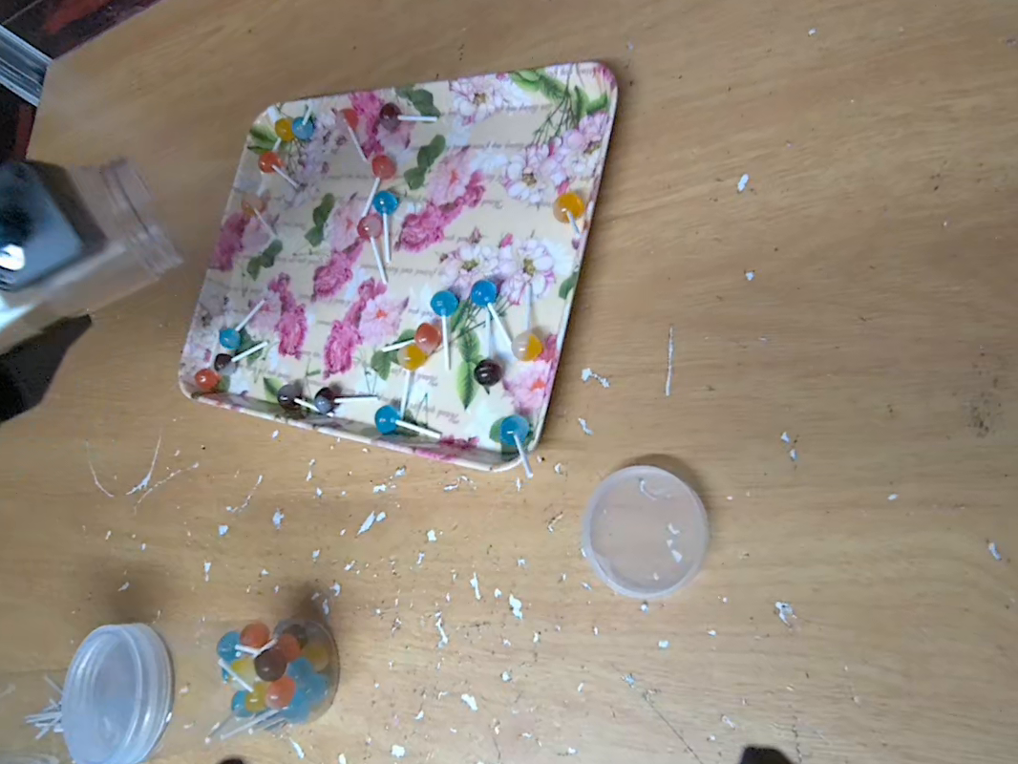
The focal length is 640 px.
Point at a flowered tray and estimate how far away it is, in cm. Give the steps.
Pixel: (494, 145)
Edges: (351, 439), (436, 82)
Apparent size = √((436 − 351)² + (439 − 82)²) = 367 px
Actual size ≈ 21.5 cm
Distance = focal length × actual size / apparent size = 640 × 21.5 / 367 = 37.5 cm
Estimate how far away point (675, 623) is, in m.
0.28
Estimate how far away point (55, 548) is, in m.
0.52
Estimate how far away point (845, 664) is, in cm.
24.5
